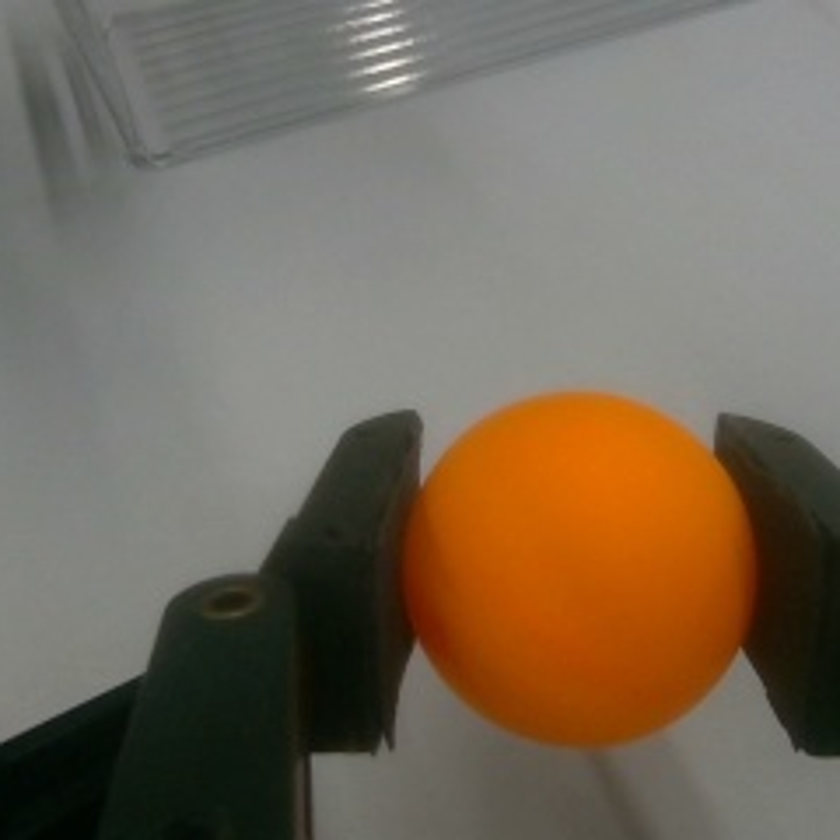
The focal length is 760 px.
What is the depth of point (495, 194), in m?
0.216
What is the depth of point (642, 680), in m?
0.069
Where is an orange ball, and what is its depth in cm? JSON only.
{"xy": [575, 540], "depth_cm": 6.8}
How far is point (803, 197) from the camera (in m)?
0.214
